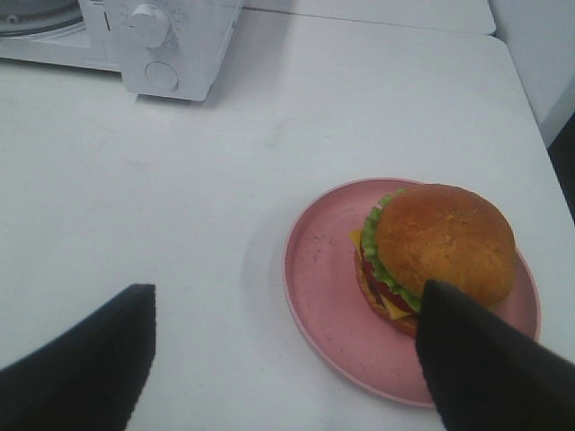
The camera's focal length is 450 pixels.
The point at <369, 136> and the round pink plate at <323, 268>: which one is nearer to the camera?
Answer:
The round pink plate at <323, 268>.
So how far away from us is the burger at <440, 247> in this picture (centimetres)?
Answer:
Roughly 30.4 cm.
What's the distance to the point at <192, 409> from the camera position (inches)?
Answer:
Roughly 12.7 in.
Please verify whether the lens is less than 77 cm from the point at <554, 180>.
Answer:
Yep.
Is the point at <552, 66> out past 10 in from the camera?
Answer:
Yep.
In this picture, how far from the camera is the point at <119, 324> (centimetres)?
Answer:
Roughly 9.4 cm.
